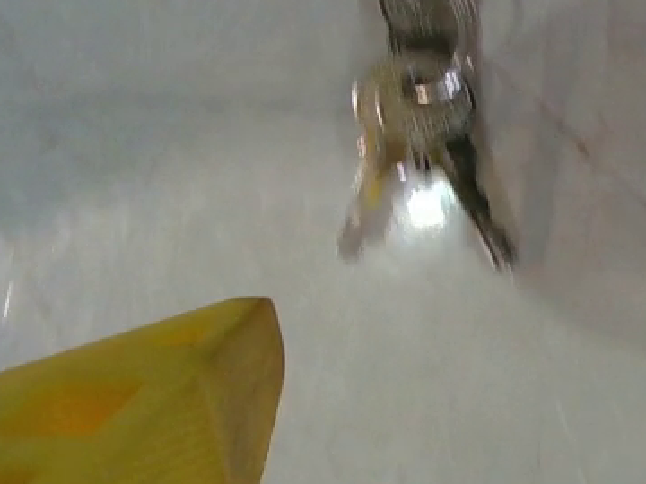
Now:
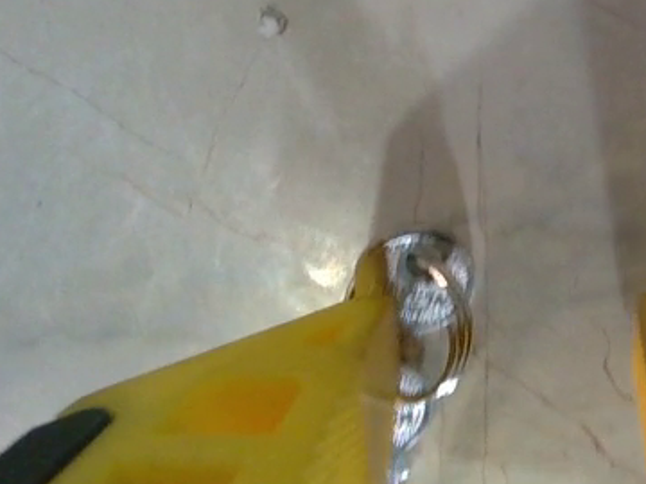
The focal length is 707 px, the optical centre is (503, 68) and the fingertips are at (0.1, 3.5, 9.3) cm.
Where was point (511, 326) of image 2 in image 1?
[623, 135]
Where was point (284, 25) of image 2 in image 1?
out of view
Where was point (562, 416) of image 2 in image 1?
out of view
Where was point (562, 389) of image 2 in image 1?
out of view
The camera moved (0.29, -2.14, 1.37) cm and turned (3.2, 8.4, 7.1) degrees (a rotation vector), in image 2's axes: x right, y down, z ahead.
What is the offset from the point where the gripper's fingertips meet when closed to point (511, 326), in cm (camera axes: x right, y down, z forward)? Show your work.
Match in image 1: (623, 135)
Lens distortion: small
With the camera's turn undone = (623, 135) rotated by (-3.2, -8.4, -7.1) degrees = (529, 165)
Disparity in y = 165 - 326 = -161 px
Pixels from centre = 165 - 68 = 97 px
Depth = (focal length * move down - pixels from centre * move ahead) / disparity = (707 * (-2.14) - 97 * 1.37) / (-161) = (-1512.98 - 132.89) / (-161) = -1645.87 / (-161) = 10.2 cm
Right of the camera = (x - centre x) * depth / focal length = (511 - 503) * 10.2 / 707 = 0.1 cm
Down from the camera = (y - centre y) * depth / focal length = (326 - 68) * 10.2 / 707 = 3.7 cm
From the fingertips = (right, down, depth) - fingertips = (0.1, 3.7, 10.2) - (0.1, 3.5, 9.3) = (0.0, 0.2, 0.9) cm
Would the fingertips close on that exact spot? maybe
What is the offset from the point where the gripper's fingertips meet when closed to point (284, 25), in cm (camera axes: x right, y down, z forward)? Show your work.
Match in image 1: out of view, so can't triangulate
Depth by eye: about 10.0 cm
Right of the camera = (x - centre x) * depth / focal length = (284 - 503) * 10.0 / 707 = -3.1 cm
Down from the camera = (y - centre y) * depth / focal length = (25 - 68) * 10.0 / 707 = -0.6 cm
From the fingertips = (right, down, depth) - fingertips = (-3.1, -0.6, 10.0) - (0.1, 3.5, 9.3) = (-3.2, -4.1, 0.7) cm
Would the fingertips close on that exact spot? no
